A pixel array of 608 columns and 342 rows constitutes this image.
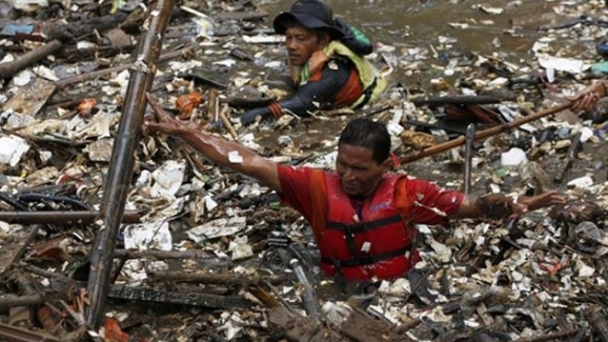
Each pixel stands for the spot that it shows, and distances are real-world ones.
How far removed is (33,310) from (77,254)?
1346 millimetres

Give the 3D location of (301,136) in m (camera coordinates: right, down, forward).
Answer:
(-0.02, -0.30, 8.93)

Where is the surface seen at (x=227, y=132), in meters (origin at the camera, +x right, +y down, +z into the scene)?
(-0.65, -0.33, 8.84)

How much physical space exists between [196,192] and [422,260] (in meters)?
1.86

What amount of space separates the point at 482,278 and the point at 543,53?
4.40 metres

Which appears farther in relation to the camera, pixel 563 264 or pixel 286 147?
pixel 286 147

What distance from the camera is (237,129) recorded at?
352 inches

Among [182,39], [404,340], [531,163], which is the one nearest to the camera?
[404,340]

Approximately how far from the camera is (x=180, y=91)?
956 centimetres

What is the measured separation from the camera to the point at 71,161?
26.7 ft

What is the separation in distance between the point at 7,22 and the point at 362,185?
5.86 metres

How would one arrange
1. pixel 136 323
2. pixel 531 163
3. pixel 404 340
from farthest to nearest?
1. pixel 531 163
2. pixel 136 323
3. pixel 404 340

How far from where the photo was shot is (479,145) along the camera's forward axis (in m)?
8.61

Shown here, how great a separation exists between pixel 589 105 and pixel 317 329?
137 inches

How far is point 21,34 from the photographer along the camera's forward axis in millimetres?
10372

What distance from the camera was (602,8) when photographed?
1157cm

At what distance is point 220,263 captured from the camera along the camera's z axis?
6767 mm

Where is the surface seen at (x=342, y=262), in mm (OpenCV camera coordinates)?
(239, 570, 6475)

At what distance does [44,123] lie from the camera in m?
8.66

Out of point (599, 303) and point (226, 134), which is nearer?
point (599, 303)

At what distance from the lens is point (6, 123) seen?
8.71 m

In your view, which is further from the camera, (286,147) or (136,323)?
(286,147)

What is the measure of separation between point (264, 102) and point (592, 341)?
4.13 meters
